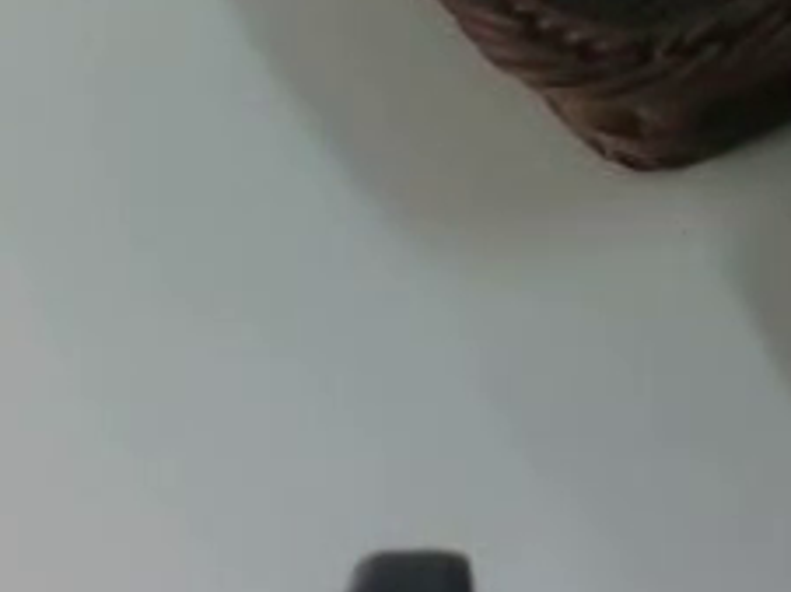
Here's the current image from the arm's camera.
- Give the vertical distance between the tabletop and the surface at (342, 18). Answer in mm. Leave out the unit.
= 0
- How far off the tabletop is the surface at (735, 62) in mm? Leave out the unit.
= 65
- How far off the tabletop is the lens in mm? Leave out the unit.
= 391
